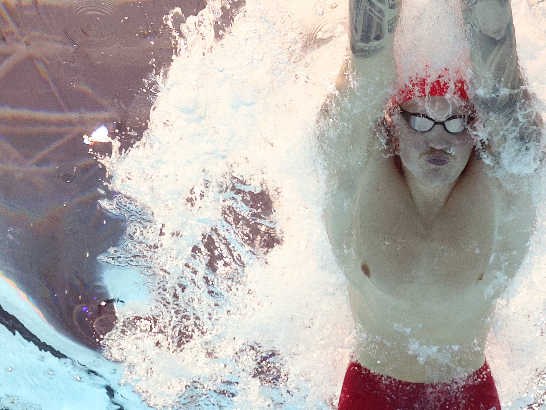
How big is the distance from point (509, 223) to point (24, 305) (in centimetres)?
232

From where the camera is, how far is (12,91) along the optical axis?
12.3 ft

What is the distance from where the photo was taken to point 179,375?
416 cm

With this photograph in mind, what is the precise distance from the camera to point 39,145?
3.82 meters

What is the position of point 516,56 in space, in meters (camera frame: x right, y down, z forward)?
(0.66, -0.40, 2.16)

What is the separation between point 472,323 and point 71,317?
2.06 m

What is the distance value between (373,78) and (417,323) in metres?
0.83

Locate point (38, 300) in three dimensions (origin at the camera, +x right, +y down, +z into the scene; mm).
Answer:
(-1023, 427, 3865)

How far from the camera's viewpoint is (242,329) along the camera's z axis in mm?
3935

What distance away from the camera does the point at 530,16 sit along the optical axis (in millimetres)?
2692

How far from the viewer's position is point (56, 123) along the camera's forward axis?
3812 millimetres

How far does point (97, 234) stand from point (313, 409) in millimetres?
1331

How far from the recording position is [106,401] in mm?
4247

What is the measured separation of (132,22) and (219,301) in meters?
1.30

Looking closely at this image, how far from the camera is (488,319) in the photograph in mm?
2643

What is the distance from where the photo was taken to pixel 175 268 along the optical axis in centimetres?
388

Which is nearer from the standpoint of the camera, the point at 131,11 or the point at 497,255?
the point at 497,255

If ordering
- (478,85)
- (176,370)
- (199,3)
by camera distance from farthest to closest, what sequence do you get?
1. (176,370)
2. (199,3)
3. (478,85)

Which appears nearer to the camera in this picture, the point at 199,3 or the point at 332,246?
the point at 332,246

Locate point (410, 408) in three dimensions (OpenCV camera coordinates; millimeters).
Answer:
(464, 683, 2716)

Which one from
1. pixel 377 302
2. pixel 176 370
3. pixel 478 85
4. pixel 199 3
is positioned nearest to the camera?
pixel 478 85

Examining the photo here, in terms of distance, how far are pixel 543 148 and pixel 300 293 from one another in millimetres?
1404

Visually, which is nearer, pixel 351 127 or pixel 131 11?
pixel 351 127
